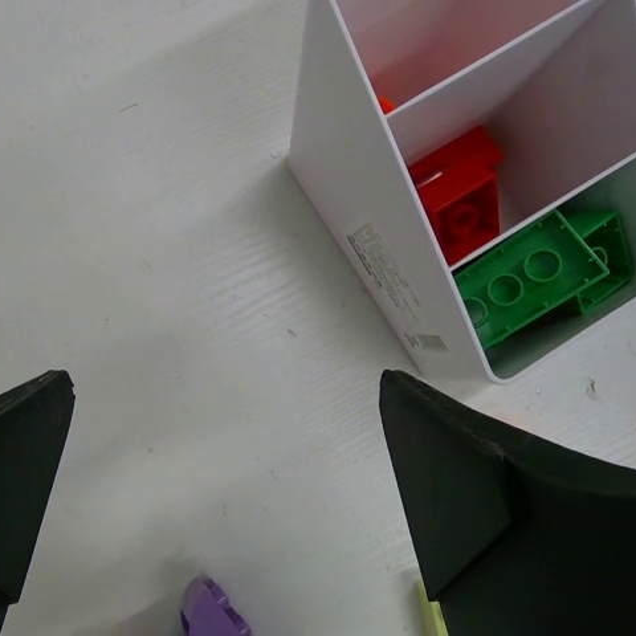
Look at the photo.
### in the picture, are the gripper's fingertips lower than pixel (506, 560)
no

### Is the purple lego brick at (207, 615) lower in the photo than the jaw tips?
yes

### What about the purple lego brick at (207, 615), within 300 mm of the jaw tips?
yes

